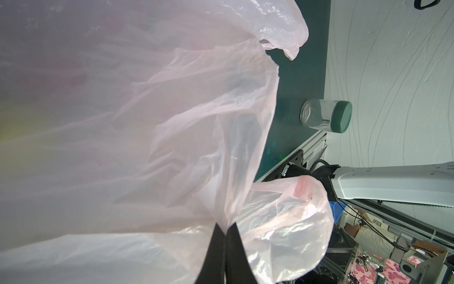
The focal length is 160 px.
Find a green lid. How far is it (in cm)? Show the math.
Pixel: (341, 117)
Opposite edges: (337, 132), (345, 101)
Apparent span = √((345 - 337)² + (132 - 101)²) = 32 px
Physical span ≈ 7.9 cm
Depth = focal length × physical span / apparent span = 160 × 7.9 / 32 = 39.5 cm
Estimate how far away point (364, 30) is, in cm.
46.9
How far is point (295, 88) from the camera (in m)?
0.444
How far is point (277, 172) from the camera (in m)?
0.463
